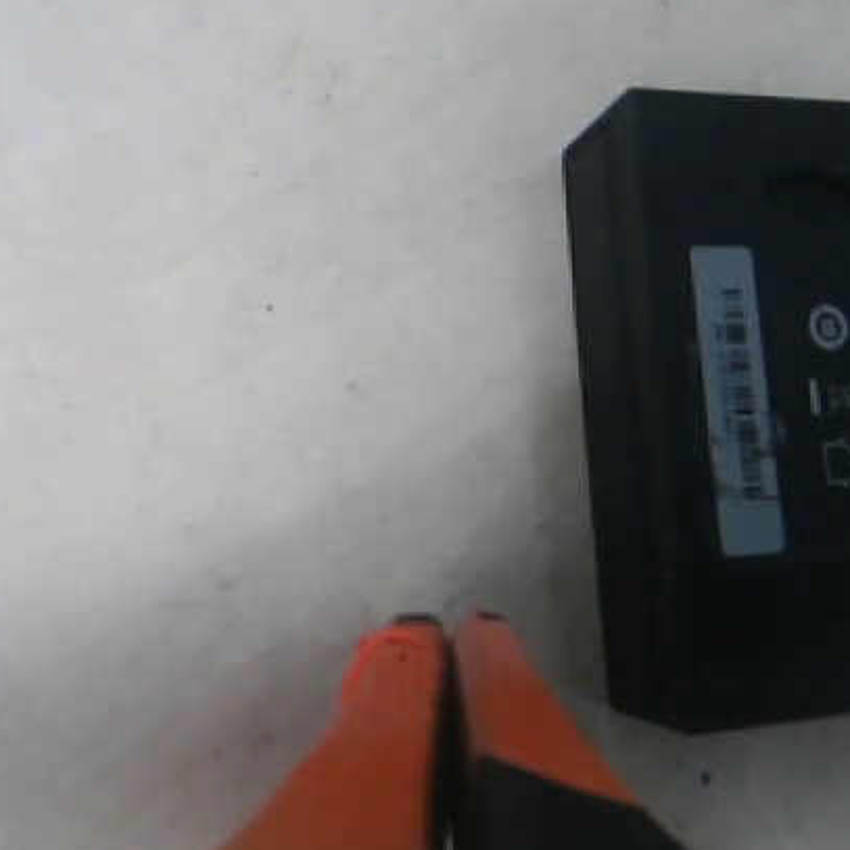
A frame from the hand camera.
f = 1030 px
<question>To slide the white label at <750, 523> toward the centre of the photo, which side of it should I push, right or left?</question>
<answer>Right.</answer>
<question>Someone mistakenly called the smaller of these two the bigger one. Which did they call bigger, the black network box at <807, 556> or the white label at <750, 523>?</question>
<answer>The white label.</answer>
<question>If the image were mistakenly rotated 180 degrees, which side of centre would the white label at <750, 523> land on, right or left?</question>
<answer>Left.</answer>
<question>If the robot must push one through a tight opening, which is the safer choice, the white label at <750, 523> or the black network box at <807, 556>?</question>
<answer>The white label.</answer>
